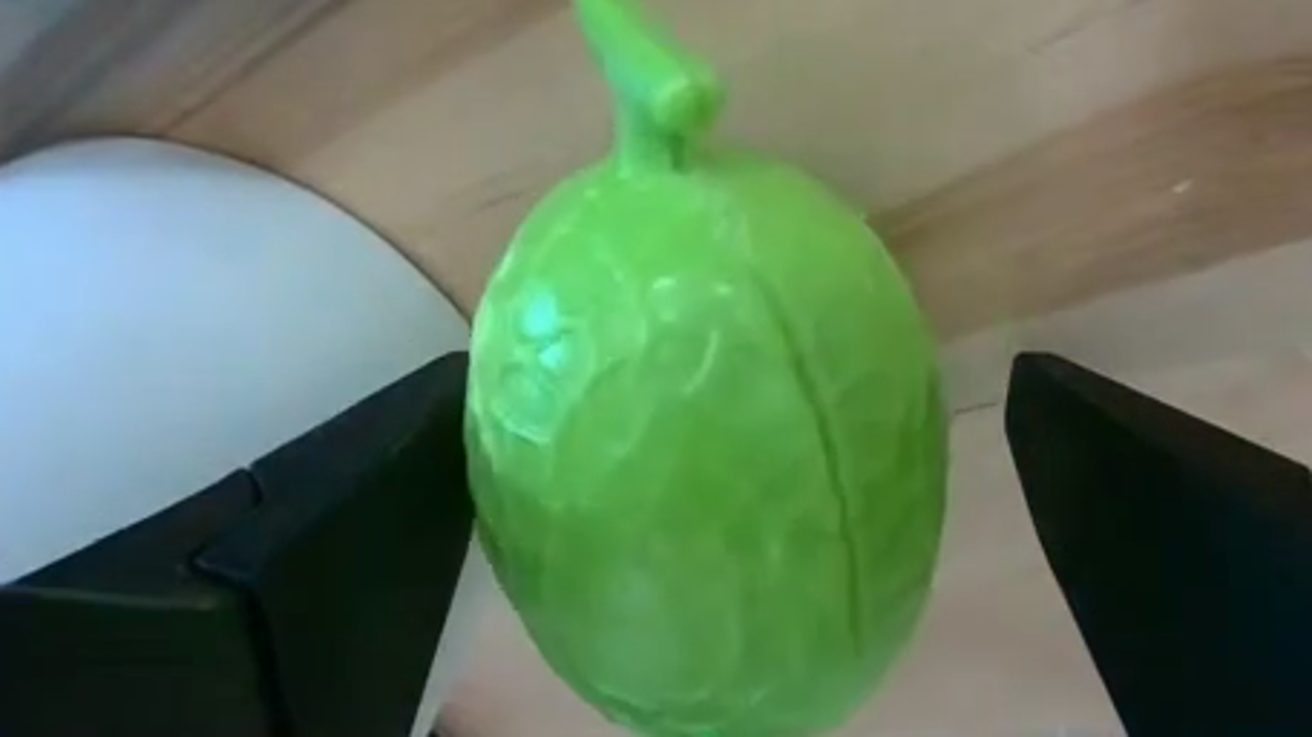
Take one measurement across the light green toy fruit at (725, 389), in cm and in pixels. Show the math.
Actual size ≈ 4.9 cm
Opposite edges: (479, 312), (949, 460)
Size in the image = sqrt((949 - 479)^2 + (460 - 312)^2) = 493 px
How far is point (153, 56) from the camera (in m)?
0.114
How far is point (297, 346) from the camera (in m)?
0.110
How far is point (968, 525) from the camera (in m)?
0.128
